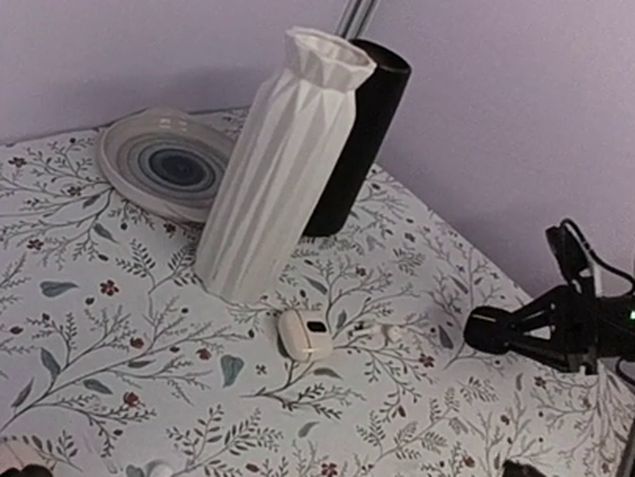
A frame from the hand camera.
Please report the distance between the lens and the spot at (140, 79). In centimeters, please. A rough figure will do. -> roughly 60 cm
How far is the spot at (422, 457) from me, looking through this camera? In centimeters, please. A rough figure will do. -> roughly 43 cm
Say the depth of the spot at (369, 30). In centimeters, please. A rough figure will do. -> roughly 82 cm
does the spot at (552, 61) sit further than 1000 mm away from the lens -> no
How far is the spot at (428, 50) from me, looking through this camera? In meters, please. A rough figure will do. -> roughly 0.76 m
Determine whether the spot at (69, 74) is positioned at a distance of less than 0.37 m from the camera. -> no
